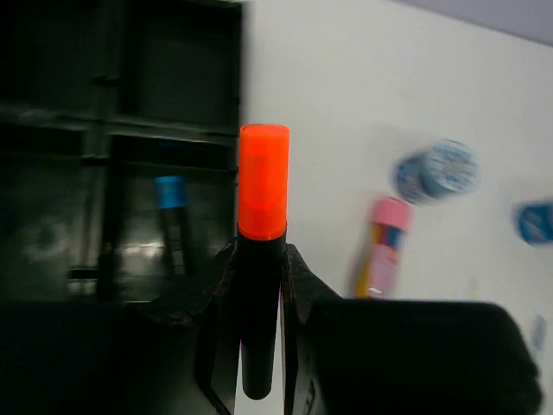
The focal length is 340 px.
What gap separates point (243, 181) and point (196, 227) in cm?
26.8

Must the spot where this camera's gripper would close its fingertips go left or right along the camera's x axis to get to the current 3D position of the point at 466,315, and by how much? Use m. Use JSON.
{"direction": "right", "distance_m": 0.025}

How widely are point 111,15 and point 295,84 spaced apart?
0.705ft

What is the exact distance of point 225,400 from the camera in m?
0.07

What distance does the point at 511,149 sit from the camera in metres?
0.51

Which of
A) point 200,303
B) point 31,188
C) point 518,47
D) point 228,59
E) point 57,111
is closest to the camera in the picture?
point 200,303

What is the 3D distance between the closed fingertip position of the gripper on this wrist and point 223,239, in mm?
223

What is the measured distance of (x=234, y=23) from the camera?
336 millimetres

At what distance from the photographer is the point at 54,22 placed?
327 millimetres

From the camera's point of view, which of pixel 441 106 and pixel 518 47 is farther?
pixel 518 47

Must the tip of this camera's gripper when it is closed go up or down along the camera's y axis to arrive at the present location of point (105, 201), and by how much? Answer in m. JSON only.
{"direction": "up", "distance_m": 0.024}

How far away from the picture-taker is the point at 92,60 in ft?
0.93

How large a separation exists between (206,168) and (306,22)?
24.4 centimetres

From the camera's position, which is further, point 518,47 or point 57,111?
point 518,47

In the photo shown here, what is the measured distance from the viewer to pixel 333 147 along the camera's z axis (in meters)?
0.43

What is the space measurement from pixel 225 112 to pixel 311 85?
12.1 centimetres

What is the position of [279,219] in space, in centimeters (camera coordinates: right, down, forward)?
(0.1, 0.3, 10.9)

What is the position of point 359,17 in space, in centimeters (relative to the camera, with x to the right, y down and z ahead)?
(11.5, -27.0, 47.1)

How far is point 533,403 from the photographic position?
0.03 meters

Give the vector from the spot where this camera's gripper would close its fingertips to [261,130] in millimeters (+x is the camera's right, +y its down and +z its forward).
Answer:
(2, -40, -51)

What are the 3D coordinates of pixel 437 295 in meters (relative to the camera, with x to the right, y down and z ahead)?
(0.208, 0.109, 0.436)

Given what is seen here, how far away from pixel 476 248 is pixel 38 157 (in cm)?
53.7

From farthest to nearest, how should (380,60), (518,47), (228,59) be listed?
1. (518,47)
2. (380,60)
3. (228,59)

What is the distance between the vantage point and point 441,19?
516mm

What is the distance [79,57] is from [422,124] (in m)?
0.42

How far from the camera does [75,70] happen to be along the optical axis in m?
0.33

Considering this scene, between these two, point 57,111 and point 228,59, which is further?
point 228,59
